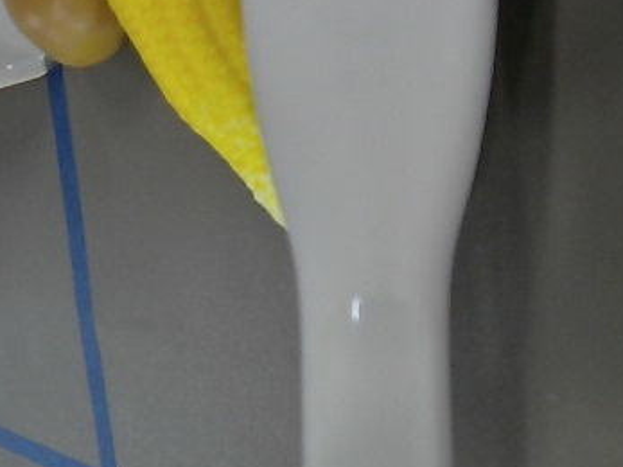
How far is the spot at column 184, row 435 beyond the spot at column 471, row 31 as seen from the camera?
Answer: 14.5 cm
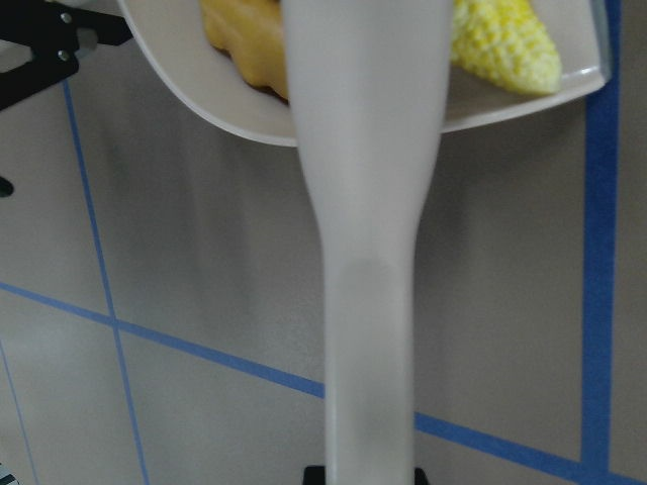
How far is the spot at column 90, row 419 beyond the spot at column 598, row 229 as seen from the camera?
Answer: 37.0 cm
